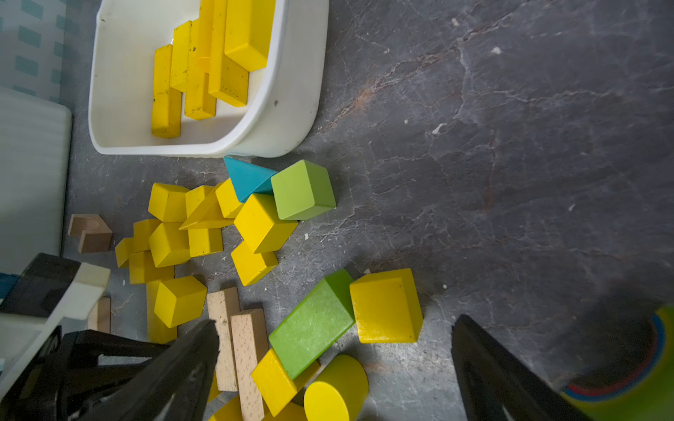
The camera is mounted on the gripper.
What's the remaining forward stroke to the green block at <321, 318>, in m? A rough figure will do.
0.03 m
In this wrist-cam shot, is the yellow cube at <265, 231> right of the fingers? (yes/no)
No
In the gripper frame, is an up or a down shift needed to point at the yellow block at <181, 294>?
Down
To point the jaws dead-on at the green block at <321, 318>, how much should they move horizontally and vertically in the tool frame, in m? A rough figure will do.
Left 0.01 m, down 0.03 m
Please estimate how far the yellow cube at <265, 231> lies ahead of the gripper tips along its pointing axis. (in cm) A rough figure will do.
8 cm
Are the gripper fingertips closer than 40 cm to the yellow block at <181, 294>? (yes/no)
Yes
